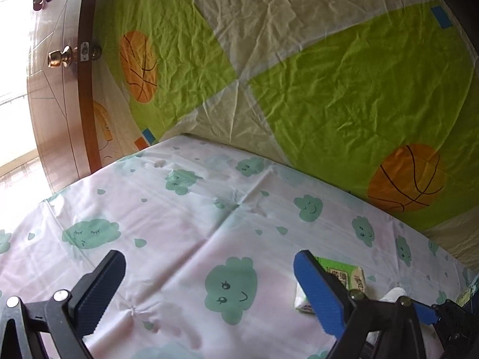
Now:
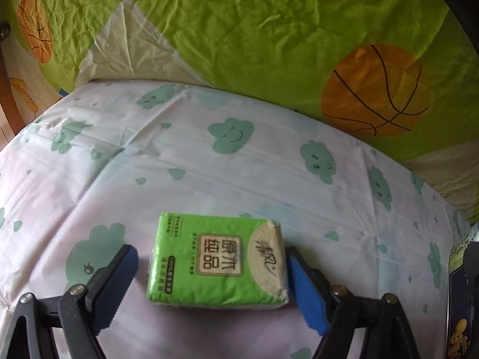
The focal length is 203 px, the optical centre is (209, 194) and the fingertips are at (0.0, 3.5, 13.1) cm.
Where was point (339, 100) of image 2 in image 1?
[381, 187]
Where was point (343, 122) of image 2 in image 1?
[381, 202]
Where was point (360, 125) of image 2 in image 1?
[393, 204]
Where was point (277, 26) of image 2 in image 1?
[349, 131]
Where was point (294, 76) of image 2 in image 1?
[353, 168]
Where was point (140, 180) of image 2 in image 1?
[259, 231]
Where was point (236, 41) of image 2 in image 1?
[320, 137]
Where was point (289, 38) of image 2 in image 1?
[355, 140]
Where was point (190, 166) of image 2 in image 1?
[288, 226]
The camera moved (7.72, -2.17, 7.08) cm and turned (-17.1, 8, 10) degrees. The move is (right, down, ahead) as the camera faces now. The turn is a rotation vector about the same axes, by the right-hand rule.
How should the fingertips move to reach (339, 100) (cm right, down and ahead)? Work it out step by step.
In image 1: (381, 187)
Lens distortion: too large to triangulate
Estimated depth: about 18.0 cm
Right of the camera: about 15.1 cm
Down from the camera: about -10.8 cm
Offset = (right, down, depth) - fingertips = (15.1, -10.8, 18.0) - (0.0, 3.5, 13.1) = (15.1, -14.3, 4.9) cm
Between the fingers? no
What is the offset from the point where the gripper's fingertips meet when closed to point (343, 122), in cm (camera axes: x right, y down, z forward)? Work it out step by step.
In image 1: (381, 202)
Lens distortion: too large to triangulate
Estimated depth: about 20.4 cm
Right of the camera: about 17.0 cm
Down from the camera: about -9.2 cm
Offset = (right, down, depth) - fingertips = (17.0, -9.2, 20.4) - (0.0, 3.5, 13.1) = (17.0, -12.7, 7.3) cm
Between the fingers? no
